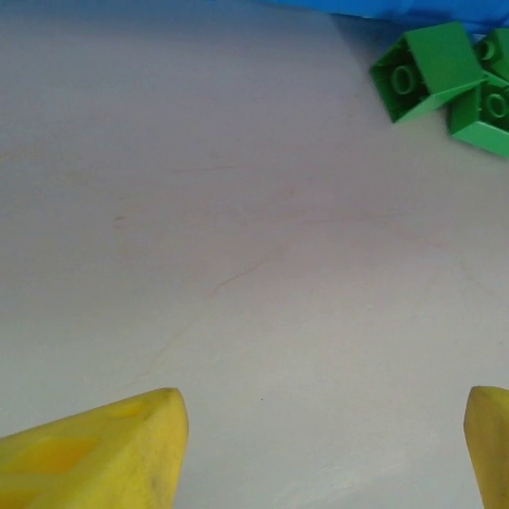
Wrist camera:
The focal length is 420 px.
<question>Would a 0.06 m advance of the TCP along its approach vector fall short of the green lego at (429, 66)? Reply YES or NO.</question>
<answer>YES</answer>
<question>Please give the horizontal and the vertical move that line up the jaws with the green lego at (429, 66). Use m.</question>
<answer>right by 0.05 m, then up by 0.07 m</answer>
